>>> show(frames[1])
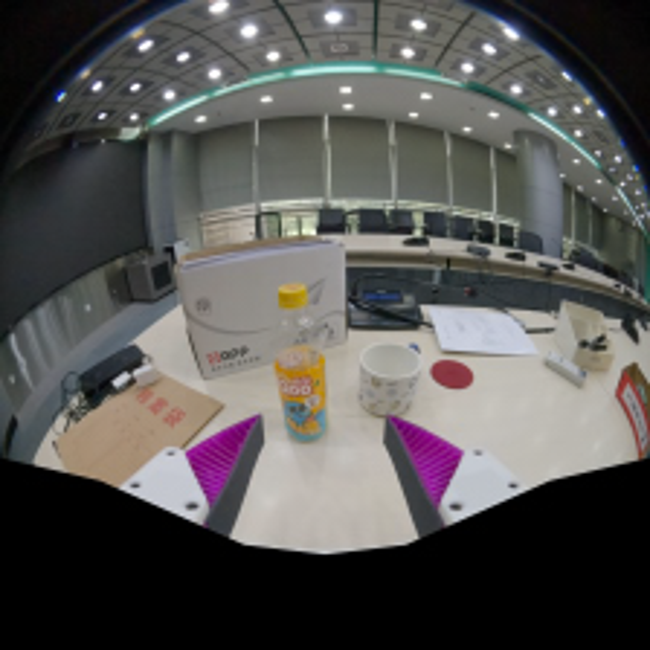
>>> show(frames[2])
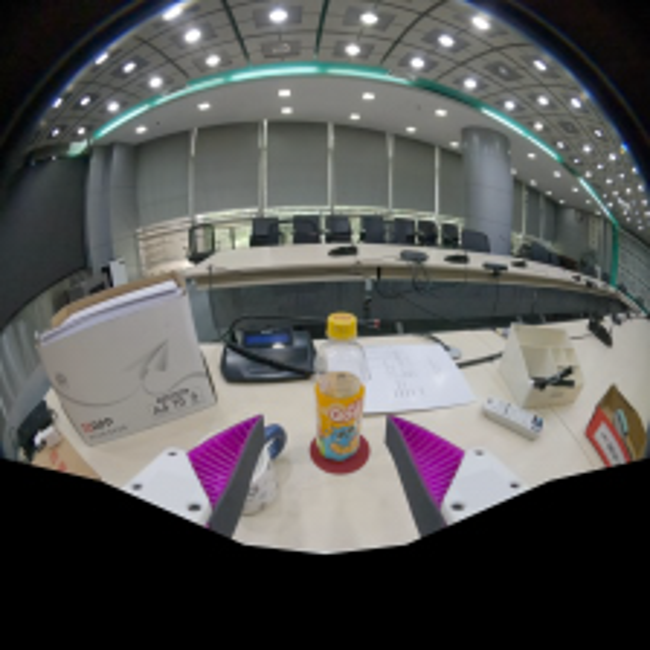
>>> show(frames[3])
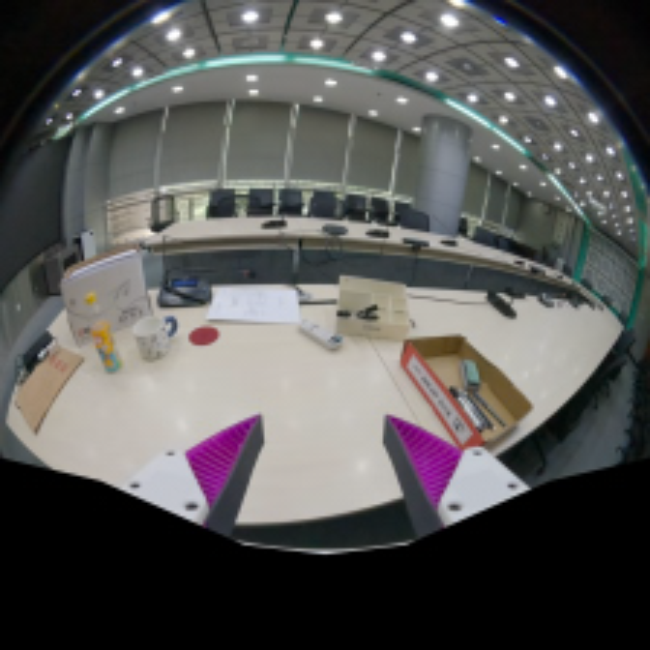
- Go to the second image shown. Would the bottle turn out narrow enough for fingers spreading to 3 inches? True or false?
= true
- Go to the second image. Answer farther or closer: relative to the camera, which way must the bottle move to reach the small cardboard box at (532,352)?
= farther
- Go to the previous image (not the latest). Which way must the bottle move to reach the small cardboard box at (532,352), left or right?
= right
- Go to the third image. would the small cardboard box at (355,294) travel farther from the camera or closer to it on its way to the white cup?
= closer
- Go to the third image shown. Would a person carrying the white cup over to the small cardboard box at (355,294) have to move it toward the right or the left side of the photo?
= right
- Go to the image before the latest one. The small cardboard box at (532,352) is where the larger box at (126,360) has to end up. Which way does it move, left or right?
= right
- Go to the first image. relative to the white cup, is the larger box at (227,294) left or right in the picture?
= left
